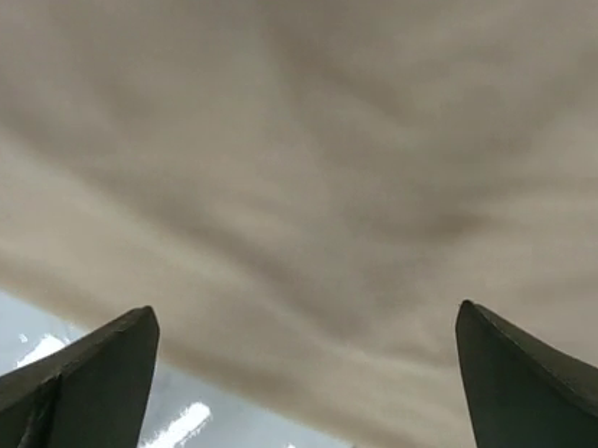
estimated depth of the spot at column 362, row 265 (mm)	226
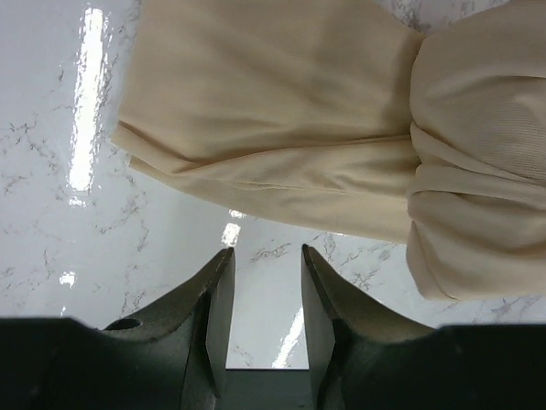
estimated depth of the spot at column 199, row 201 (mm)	285
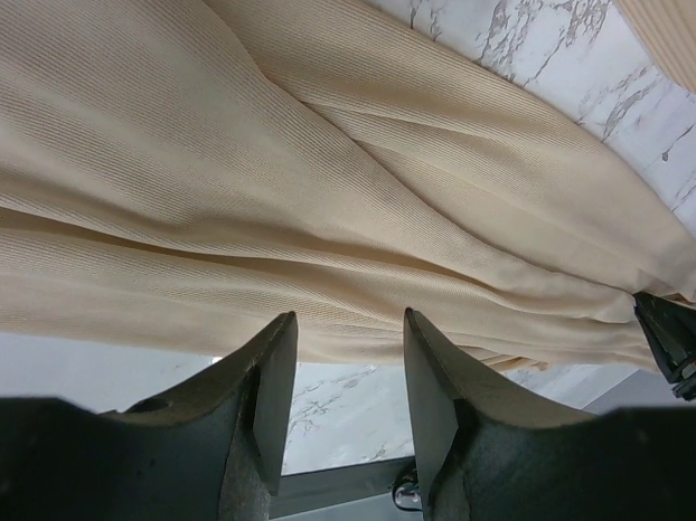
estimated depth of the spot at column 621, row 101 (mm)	230
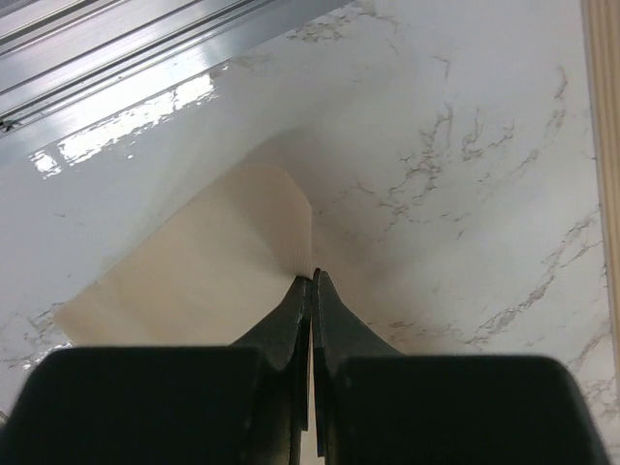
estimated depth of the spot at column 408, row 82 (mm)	227
